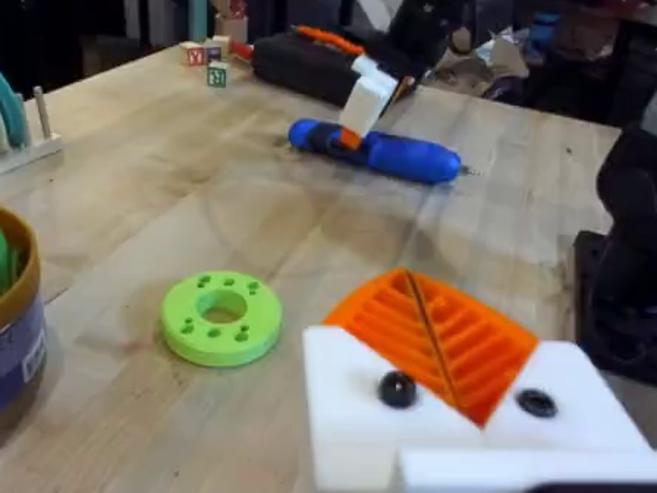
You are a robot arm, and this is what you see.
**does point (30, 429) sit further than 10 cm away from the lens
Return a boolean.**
True

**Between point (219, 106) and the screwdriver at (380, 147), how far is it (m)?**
About 0.267 m

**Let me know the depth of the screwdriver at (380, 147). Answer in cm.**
About 62.4 cm

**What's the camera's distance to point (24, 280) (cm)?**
About 25.9 cm

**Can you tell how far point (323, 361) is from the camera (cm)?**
About 11.7 cm

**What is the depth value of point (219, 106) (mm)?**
About 756 mm

